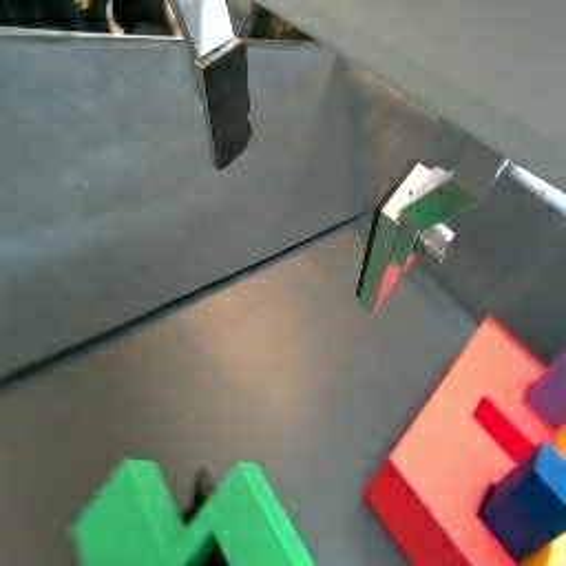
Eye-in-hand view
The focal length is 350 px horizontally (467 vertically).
which of point column 374, row 98 and point column 80, row 219 does the camera see from farther away point column 374, row 98
What depth does the camera see point column 177, row 394 at (cm)? Number only. 30.8
Is point column 432, row 421 at a shallower depth than point column 297, row 385? Yes or no? Yes
Which is farther from the spot the photo was taken from, point column 341, row 376 or point column 270, row 418? point column 341, row 376
If you measured straight from point column 297, row 385 to point column 80, row 219 with a ruler, what would you get (cm)? Number only. 23.6
Please give distance of point column 177, row 394 from point column 432, row 421. In cm, please. Number only. 22.4
